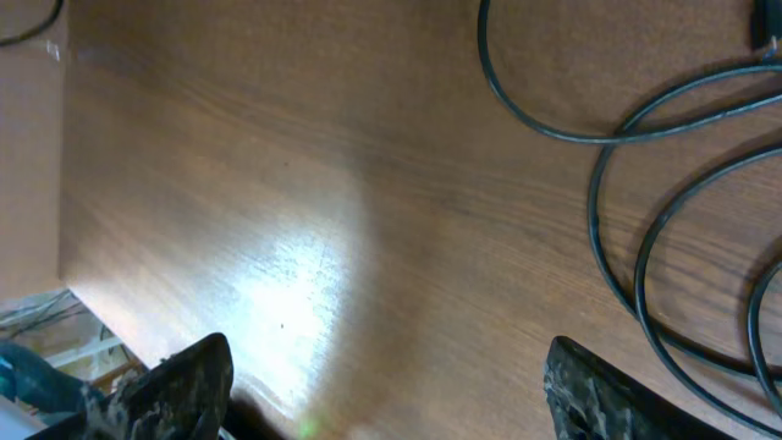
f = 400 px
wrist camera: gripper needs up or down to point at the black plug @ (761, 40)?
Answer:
up
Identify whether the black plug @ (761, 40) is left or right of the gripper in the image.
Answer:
right
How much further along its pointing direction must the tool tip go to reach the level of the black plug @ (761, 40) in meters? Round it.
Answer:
about 0.15m
